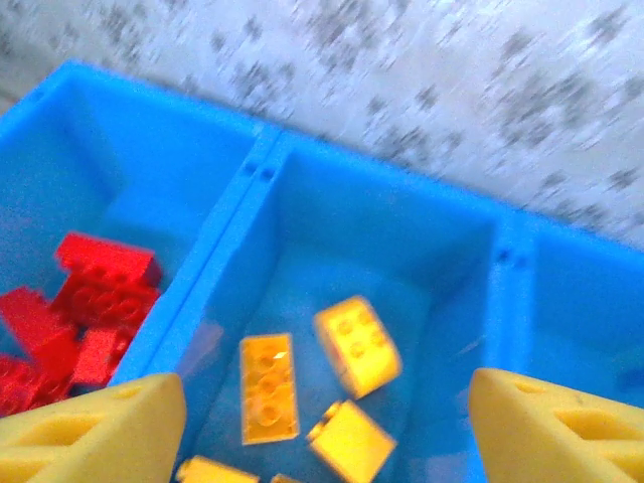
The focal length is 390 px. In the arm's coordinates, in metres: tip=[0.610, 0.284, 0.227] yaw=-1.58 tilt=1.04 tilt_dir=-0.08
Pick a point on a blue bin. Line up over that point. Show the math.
Blue bin: pixel (108, 156)
Spot straight below the gripper: (291, 463)
Error right in the image ≈ -0.149 m
Error up in the image ≈ 0.199 m
Image right, in the arm's axes = (cos(yaw), sin(yaw)) = (cos(-1.58), sin(-1.58)) = (-0.009, -1.000)
Image up, in the arm's axes = (-sin(yaw), cos(yaw)) = (1.000, -0.009)
Move = error right × image right + error up × image up = -0.149 × (-0.009, -1.000) + 0.199 × (1.000, -0.009) = (0.200, 0.147) m
Target = tip + move = (0.610, 0.284) + (0.200, 0.147) = (0.810, 0.431) m
Length of the move = √(0.200² + 0.147²) = 0.248 m
Lined up to begin with (within 0.02 m)? 0.248 ≥ 0.02, so no
